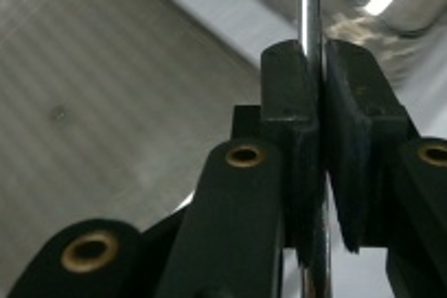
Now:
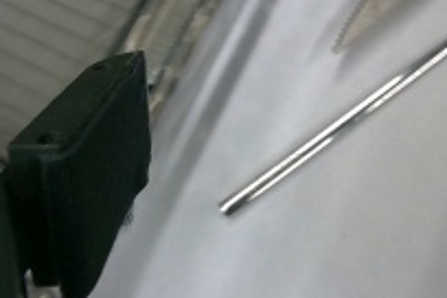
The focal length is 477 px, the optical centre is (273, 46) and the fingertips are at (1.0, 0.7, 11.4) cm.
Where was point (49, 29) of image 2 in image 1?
out of view
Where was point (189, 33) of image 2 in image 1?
out of view
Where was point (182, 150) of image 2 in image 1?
[442, 85]
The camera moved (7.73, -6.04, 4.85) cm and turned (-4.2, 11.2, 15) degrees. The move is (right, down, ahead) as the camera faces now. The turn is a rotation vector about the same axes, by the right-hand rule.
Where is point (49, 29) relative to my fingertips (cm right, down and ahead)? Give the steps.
In image 1: out of view, so can't triangulate
Depth ≈ 22.4 cm
Right of the camera = (x − centre x) × depth / focal length = (49 − 273) × 22.4 / 477 = -10.5 cm
Down from the camera = (y − centre y) × depth / focal length = (29 − 46) × 22.4 / 477 = -0.8 cm
Offset = (right, down, depth) − fingertips = (-10.5, -0.8, 22.4) − (1.0, 0.7, 11.4) = (-11.5, -1.5, 11.0) cm
Would closing now pinch that exact spot? no
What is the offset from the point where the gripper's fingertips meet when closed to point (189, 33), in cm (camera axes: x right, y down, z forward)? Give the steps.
In image 1: out of view, so can't triangulate
Depth ≈ 20.2 cm
Right of the camera = (x − centre x) × depth / focal length = (189 − 273) × 20.2 / 477 = -3.6 cm
Down from the camera = (y − centre y) × depth / focal length = (33 − 46) × 20.2 / 477 = -0.6 cm
Offset = (right, down, depth) − fingertips = (-3.6, -0.6, 20.2) − (1.0, 0.7, 11.4) = (-4.6, -1.3, 8.8) cm
Would closing now pinch that exact spot? no
